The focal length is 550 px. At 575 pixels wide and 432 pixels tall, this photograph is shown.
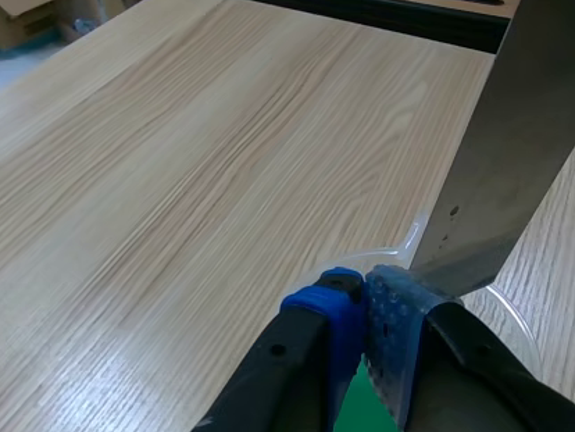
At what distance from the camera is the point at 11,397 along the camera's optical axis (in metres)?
0.26

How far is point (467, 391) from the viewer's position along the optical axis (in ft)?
0.28

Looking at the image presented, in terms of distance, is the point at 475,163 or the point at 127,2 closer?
the point at 475,163

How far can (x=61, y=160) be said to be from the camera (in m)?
0.40

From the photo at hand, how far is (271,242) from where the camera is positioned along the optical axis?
339 mm

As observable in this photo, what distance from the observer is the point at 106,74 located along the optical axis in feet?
1.60

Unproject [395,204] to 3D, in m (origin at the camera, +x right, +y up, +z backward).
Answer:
(0.072, 0.007, -0.365)

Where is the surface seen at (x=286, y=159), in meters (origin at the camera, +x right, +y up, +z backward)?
(0.000, 0.040, -0.403)

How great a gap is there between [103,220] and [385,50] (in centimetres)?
31.4

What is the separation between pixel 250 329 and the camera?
290 mm

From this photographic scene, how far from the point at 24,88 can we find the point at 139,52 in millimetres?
104

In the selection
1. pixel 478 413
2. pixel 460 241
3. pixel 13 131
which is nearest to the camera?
pixel 478 413

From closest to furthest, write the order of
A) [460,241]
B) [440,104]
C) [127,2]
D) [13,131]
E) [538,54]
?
[538,54] < [460,241] < [13,131] < [440,104] < [127,2]

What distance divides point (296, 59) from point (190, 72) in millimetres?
96

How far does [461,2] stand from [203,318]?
0.45m

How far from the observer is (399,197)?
37.0cm

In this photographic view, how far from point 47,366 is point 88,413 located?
1.44 inches

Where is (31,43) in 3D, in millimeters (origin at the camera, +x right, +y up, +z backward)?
(-906, 607, -2052)

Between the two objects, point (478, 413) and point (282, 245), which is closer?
point (478, 413)

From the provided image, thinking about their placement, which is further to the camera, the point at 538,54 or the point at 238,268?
the point at 238,268

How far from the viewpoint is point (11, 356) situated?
0.28 metres

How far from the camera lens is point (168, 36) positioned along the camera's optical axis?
1.768 ft

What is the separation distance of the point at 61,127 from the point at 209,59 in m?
0.15
